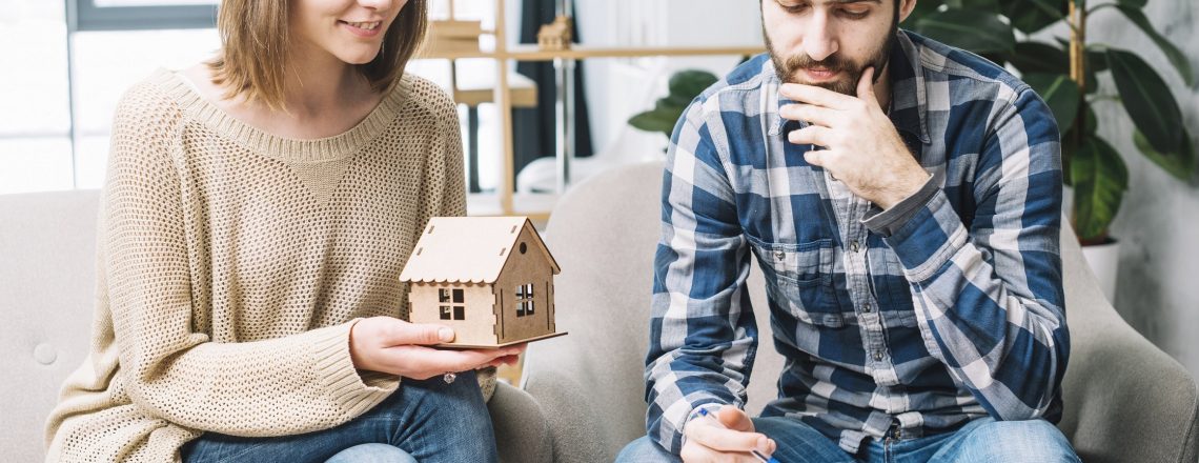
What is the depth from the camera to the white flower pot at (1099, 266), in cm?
259.6
